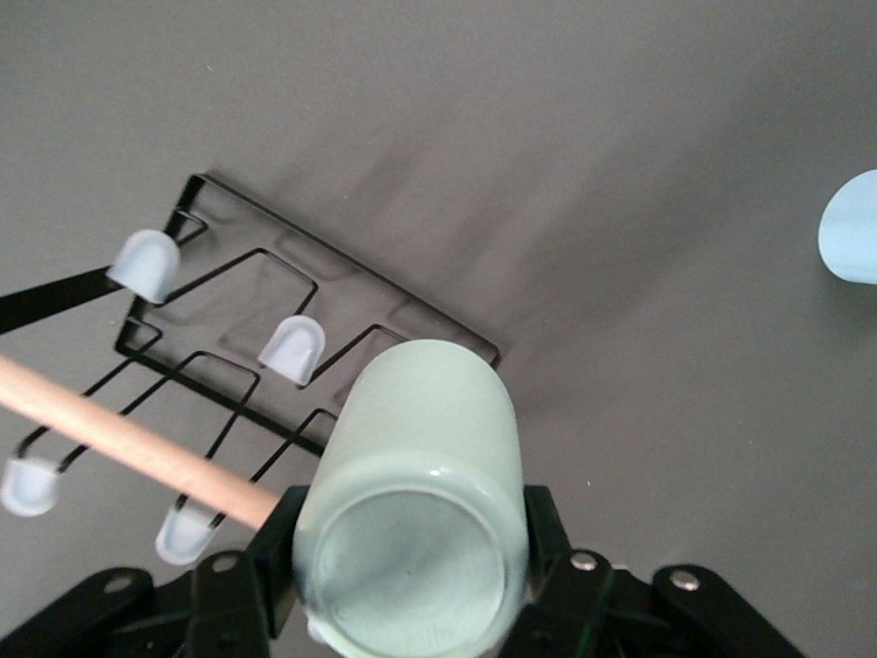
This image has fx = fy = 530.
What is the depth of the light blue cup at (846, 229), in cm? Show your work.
Physical span: about 6.5 cm
Edge pixels: (846, 183), (846, 281)
Span in the image = 281 - 183 = 98 px
Depth = focal length * physical span / span in the image = 530 * 6.5 / 98 = 35.2 cm
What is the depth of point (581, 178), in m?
0.34
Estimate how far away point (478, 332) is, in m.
0.36
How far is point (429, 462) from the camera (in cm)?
12.1
